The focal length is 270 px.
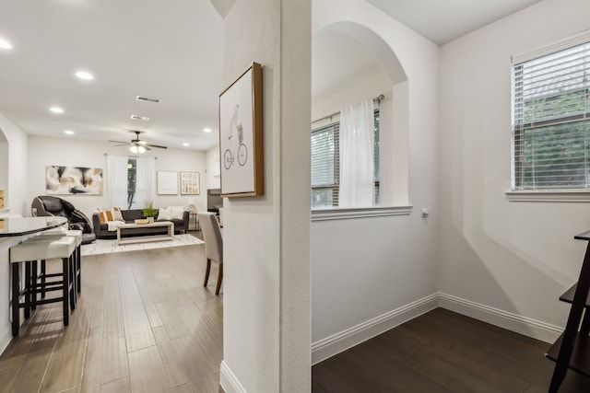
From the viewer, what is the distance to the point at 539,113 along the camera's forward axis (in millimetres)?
2102

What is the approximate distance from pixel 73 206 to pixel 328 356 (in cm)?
748

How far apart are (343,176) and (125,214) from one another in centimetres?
690

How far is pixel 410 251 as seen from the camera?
245 centimetres

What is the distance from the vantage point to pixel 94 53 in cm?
294

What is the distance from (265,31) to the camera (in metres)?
1.15

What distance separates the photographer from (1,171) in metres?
5.27

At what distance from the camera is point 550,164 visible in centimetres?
205

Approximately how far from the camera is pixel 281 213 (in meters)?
1.08

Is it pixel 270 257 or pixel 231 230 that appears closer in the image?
pixel 270 257

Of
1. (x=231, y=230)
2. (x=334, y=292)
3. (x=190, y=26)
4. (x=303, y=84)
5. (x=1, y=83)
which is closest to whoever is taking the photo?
(x=303, y=84)

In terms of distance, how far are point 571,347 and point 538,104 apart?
1.75 metres

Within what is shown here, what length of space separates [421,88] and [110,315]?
3606 millimetres

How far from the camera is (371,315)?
7.00ft

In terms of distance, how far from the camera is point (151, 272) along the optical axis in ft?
12.7

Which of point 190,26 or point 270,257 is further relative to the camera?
point 190,26

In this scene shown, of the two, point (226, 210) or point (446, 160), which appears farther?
point (446, 160)

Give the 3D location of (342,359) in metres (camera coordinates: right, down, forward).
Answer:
(0.33, 1.12, 1.85)

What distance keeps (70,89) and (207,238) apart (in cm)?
309

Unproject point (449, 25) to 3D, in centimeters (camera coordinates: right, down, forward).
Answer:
(137, -152, 238)

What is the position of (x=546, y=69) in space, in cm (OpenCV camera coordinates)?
(193, -98, 207)

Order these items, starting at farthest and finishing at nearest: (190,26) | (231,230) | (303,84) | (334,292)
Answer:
(190,26)
(334,292)
(231,230)
(303,84)

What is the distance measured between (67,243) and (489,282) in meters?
3.61
